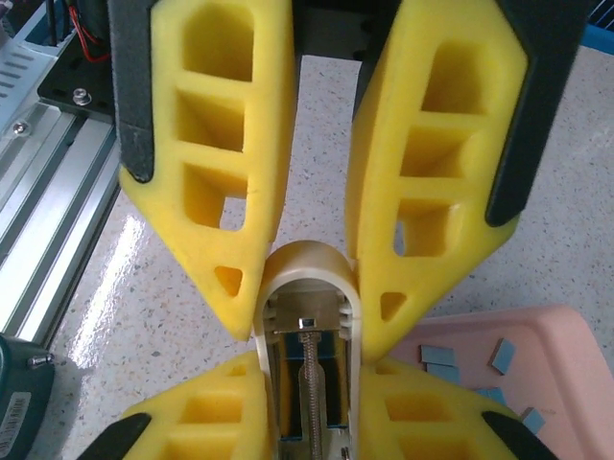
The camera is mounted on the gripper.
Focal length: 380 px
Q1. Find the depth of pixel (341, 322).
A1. I'd say 75 mm.

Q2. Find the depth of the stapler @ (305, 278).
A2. I'd say 70 mm.

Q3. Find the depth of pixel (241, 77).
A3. I'd say 70 mm.

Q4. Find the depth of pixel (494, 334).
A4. I'd say 301 mm.

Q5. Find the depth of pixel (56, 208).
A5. I'd say 270 mm.

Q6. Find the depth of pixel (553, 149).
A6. I'd say 417 mm.

